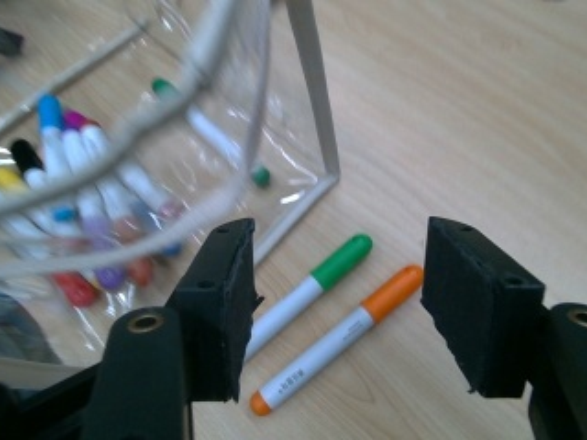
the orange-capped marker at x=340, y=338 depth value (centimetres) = 24.3
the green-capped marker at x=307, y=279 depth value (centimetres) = 25.8
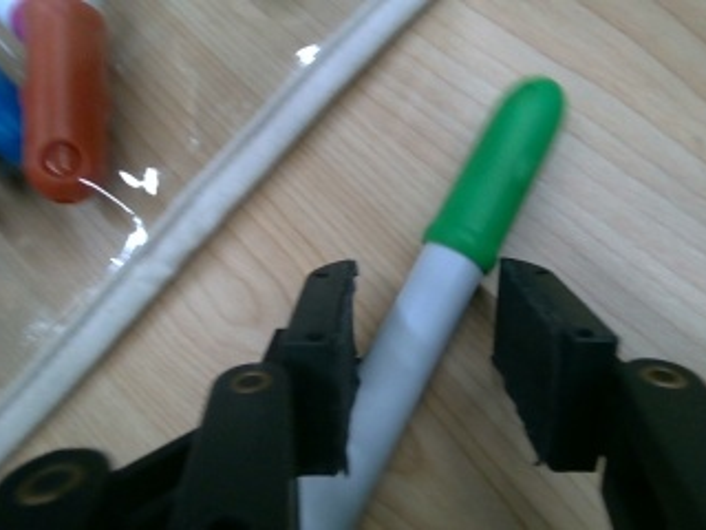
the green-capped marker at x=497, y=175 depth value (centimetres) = 10.3
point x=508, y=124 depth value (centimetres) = 10.4
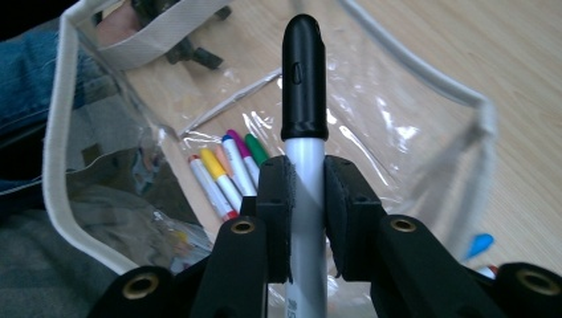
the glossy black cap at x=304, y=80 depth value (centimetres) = 11.1
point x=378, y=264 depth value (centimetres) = 7.4
